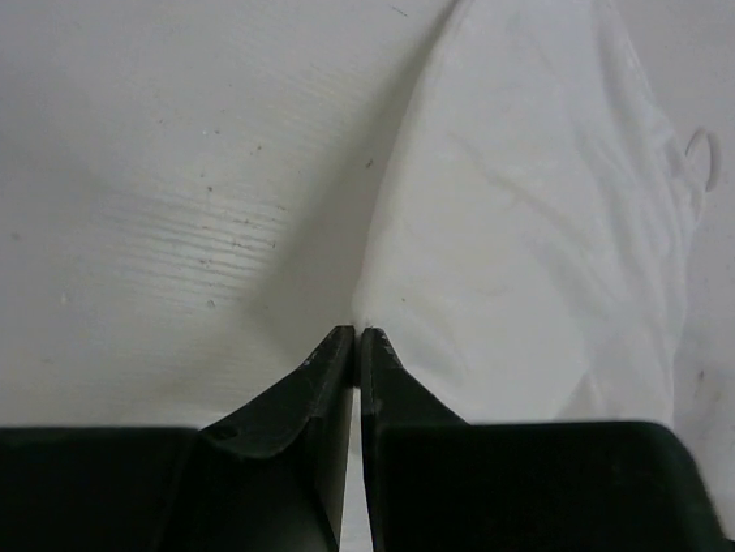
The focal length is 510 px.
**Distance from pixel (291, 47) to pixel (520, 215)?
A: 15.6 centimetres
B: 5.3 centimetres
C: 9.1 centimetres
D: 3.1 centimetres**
A

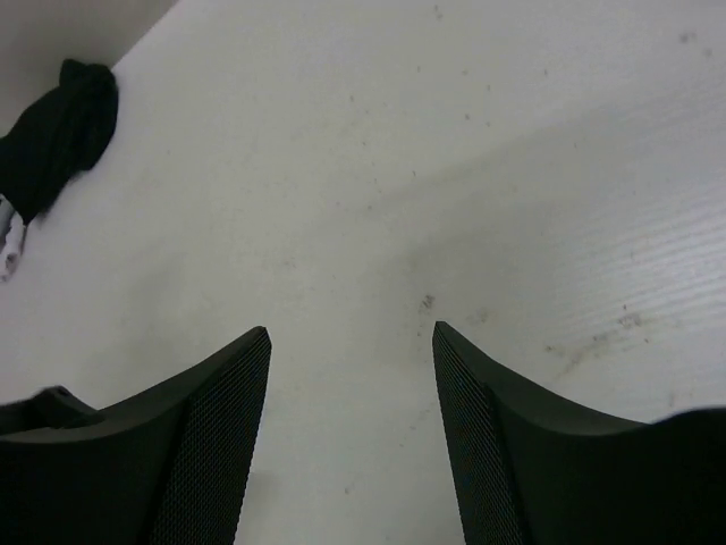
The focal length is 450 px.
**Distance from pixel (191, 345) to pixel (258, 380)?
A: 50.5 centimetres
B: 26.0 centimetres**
B

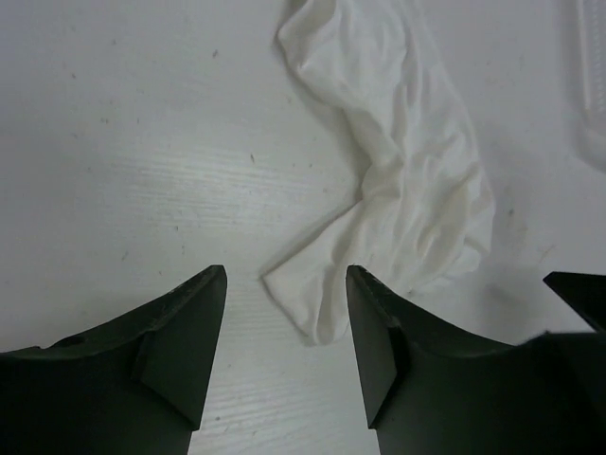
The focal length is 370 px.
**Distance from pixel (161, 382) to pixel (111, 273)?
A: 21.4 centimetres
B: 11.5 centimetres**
B

